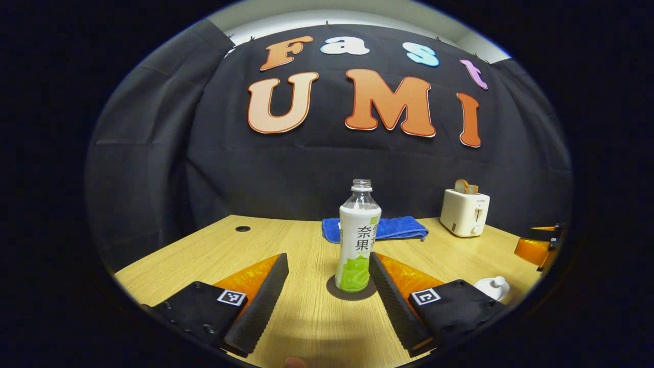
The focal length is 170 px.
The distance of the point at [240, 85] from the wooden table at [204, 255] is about 0.818 meters.
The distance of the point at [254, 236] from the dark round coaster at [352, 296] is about 0.352 meters.
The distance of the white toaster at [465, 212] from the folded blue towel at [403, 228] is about 0.228 meters.
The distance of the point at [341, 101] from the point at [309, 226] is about 0.559 meters.
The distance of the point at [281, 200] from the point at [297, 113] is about 0.390 meters.
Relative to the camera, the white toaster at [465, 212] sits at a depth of 0.385 meters.
